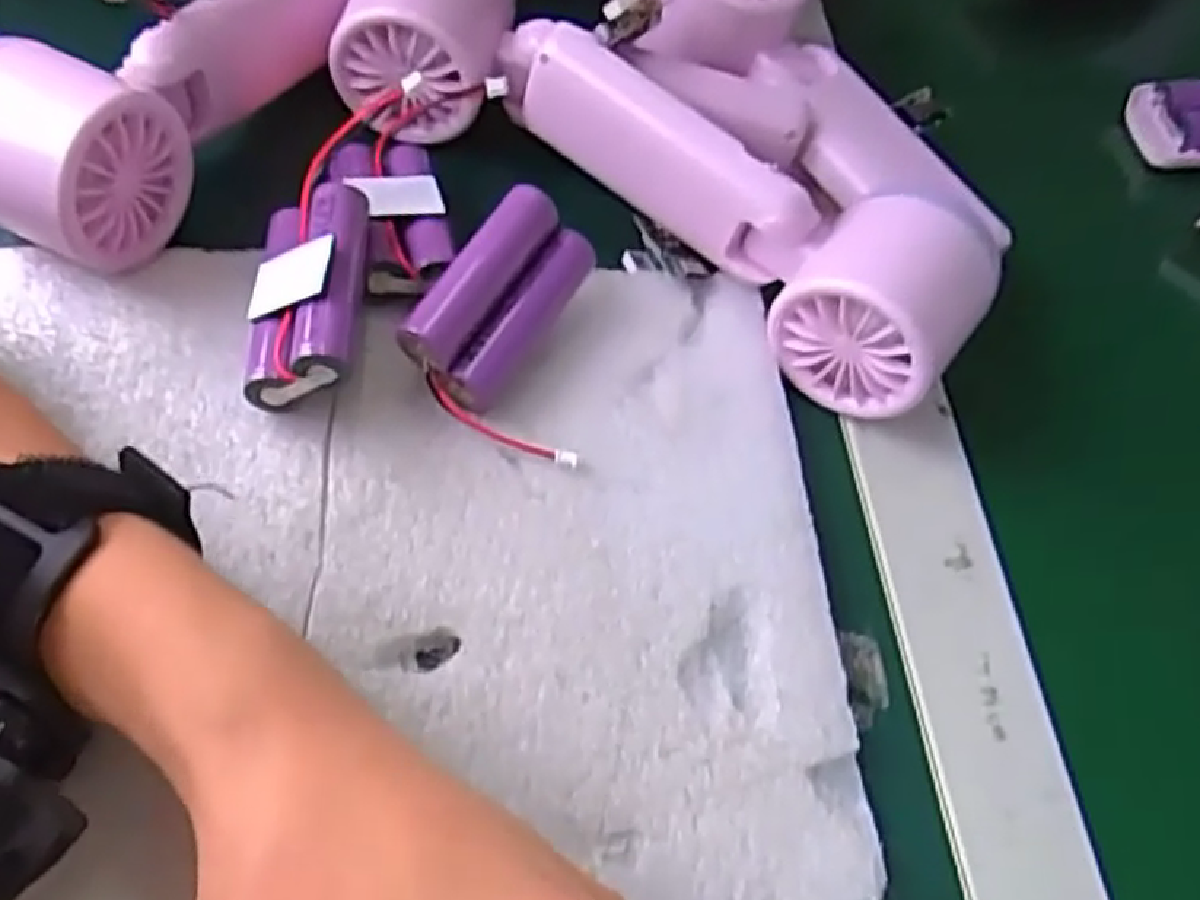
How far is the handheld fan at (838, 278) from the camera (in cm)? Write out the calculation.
Opposite edges: (499, 60), (995, 297)
Actual size ≈ 18.4 cm
Size in the image = √((995 - 499)² + (297 - 60)²) = 550 px
Focal length ≈ 1030 px
Distance from the camera = focal length · actual size / size in the image = 1030 · 18.4 / 550 = 34.5 cm
